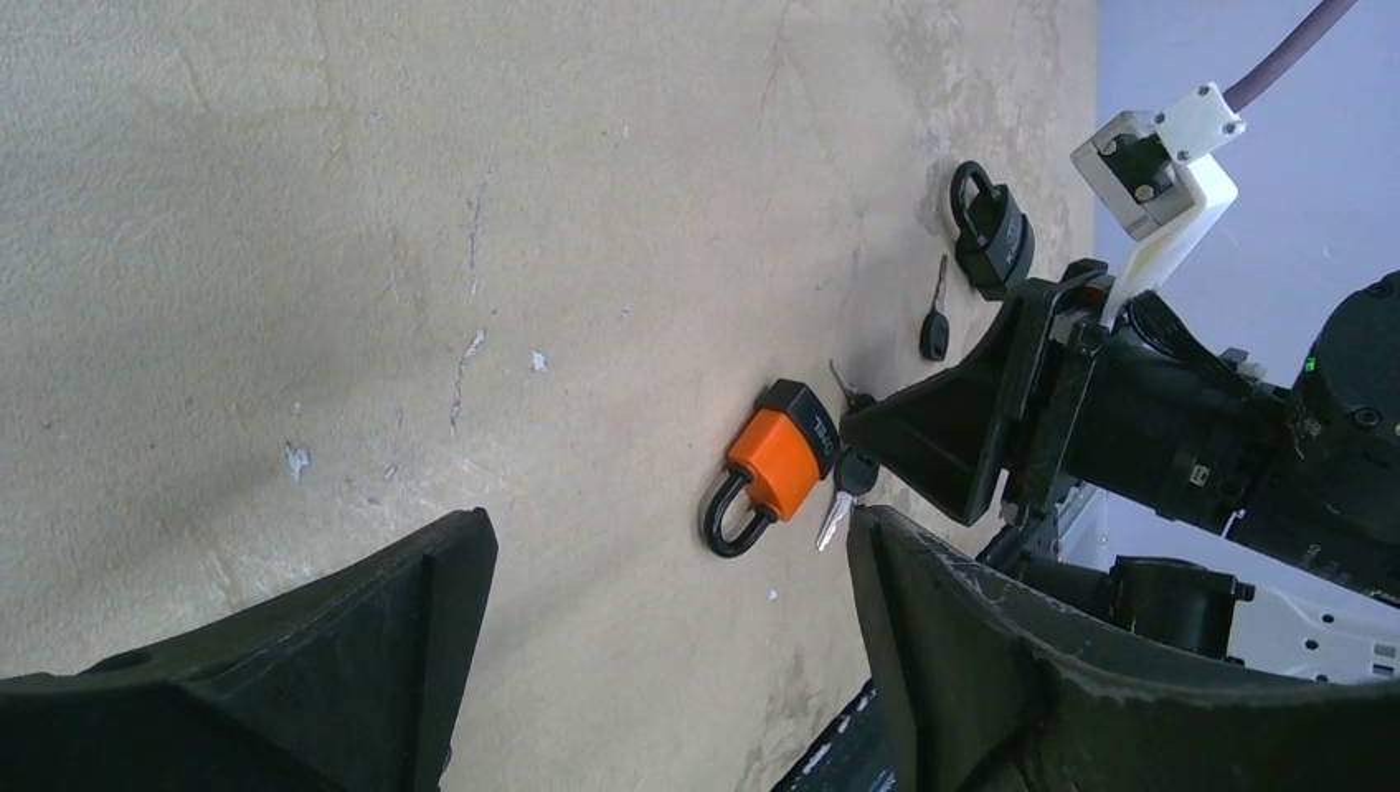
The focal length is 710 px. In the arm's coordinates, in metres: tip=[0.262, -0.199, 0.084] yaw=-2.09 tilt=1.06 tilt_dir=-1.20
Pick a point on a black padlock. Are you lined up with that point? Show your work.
Black padlock: at (994, 251)
Where the gripper would land if lowered straight down: (475, 474)
Gap right in the image ≈ 0.325 m
Gap up in the image ≈ 0.091 m
Image right, in the arm's axes = (cos(yaw), sin(yaw)) = (cos(-2.09), sin(-2.09)) = (-0.496, -0.868)
Image up, in the arm's axes = (-sin(yaw), cos(yaw)) = (0.868, -0.496)
Move = gap right × image right + gap up × image up = 0.325 × (-0.496, -0.868) + 0.091 × (0.868, -0.496) = (-0.082, -0.327) m
Goal = tip + move = (0.262, -0.199) + (-0.082, -0.327) = (0.180, -0.526) m
Distance to move = √((-0.082)² + (-0.327)²) = 0.337 m
Lined up (within 0.02 m)? 0.337 ≥ 0.02, so no
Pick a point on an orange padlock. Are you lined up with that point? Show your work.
Orange padlock: at (785, 452)
Where the gripper would land if lowered straight down: (475, 474)
Gap right in the image ≈ 0.122 m
Gap up in the image ≈ -0.005 m, ignoring height (the point only appears above the landing spot because of the viewpoint)
Image right, in the arm's axes = (cos(yaw), sin(yaw)) = (cos(-2.09), sin(-2.09)) = (-0.496, -0.868)
Image up, in the arm's axes = (-sin(yaw), cos(yaw)) = (0.868, -0.496)
Move = gap right × image right + gap up × image up = 0.122 × (-0.496, -0.868) + (-0.005) × (0.868, -0.496) = (-0.065, -0.103) m
Goal = tip + move = (0.262, -0.199) + (-0.065, -0.103) = (0.197, -0.302) m
Distance to move = √((-0.065)² + (-0.103)²) = 0.122 m
Lined up (within 0.02 m)? 0.122 ≥ 0.02, so no
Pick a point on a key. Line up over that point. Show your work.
Key: at (857, 471)
Where the gripper would land if lowered straight down: (475, 474)
Gap right in the image ≈ 0.205 m
Gap up in the image ≈ -0.027 m
Image right, in the arm's axes = (cos(yaw), sin(yaw)) = (cos(-2.09), sin(-2.09)) = (-0.496, -0.868)
Image up, in the arm's axes = (-sin(yaw), cos(yaw)) = (0.868, -0.496)
Move = gap right × image right + gap up × image up = 0.205 × (-0.496, -0.868) + (-0.027) × (0.868, -0.496) = (-0.125, -0.165) m
Goal = tip + move = (0.262, -0.199) + (-0.125, -0.165) = (0.137, -0.364) m
Distance to move = √((-0.125)² + (-0.165)²) = 0.207 m
Lined up before moving (within 0.02 m)? 0.207 ≥ 0.02, so no
